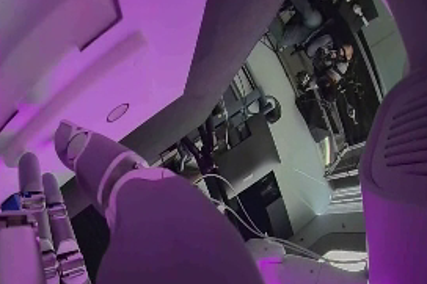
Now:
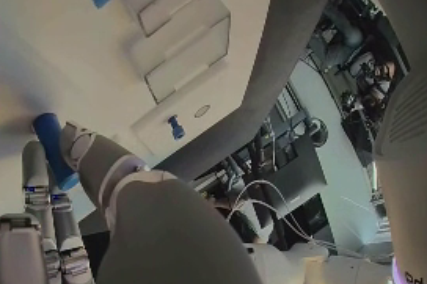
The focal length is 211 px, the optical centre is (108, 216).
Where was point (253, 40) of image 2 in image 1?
[195, 1]
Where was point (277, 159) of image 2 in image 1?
[230, 138]
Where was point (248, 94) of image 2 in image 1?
[193, 82]
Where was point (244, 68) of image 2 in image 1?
[182, 47]
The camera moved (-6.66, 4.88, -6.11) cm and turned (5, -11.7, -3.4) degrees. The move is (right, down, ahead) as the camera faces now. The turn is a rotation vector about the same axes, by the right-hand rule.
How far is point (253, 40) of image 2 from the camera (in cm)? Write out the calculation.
Match in image 1: (195, 1)
Lens distortion: too large to triangulate
Estimated depth ~ 15.2 cm
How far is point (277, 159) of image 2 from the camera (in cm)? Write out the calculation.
Match in image 1: (230, 138)
Lens distortion: too large to triangulate
Estimated depth ~ 122.0 cm
